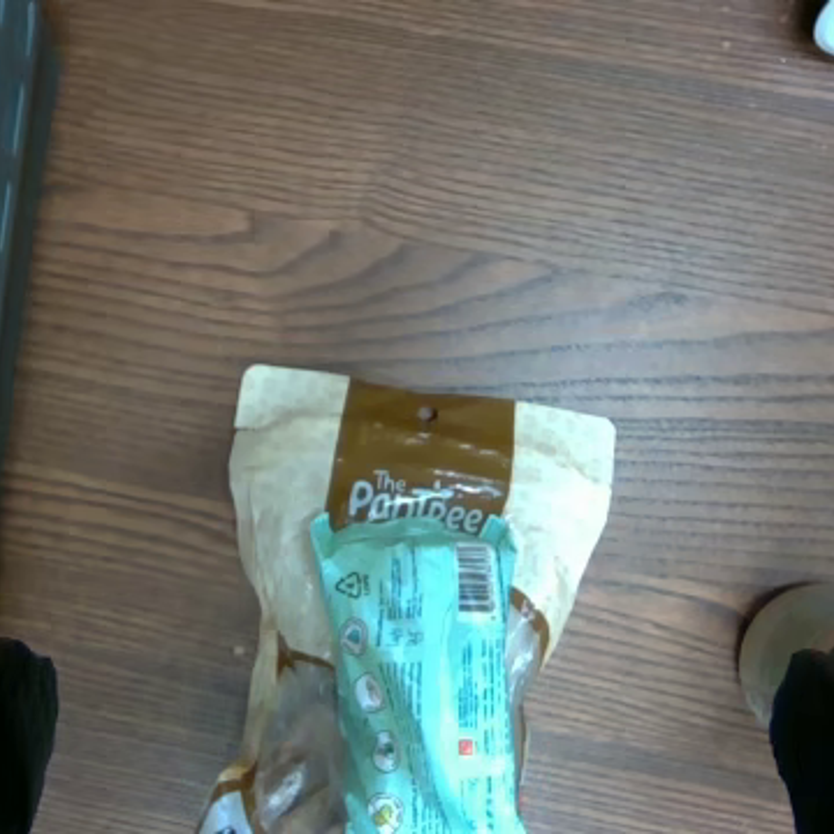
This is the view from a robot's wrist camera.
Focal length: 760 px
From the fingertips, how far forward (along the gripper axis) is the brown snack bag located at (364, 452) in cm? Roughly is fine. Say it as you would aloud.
Nineteen centimetres
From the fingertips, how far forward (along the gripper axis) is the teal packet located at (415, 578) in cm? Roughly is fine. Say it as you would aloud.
Fourteen centimetres
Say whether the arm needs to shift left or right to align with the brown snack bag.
Left
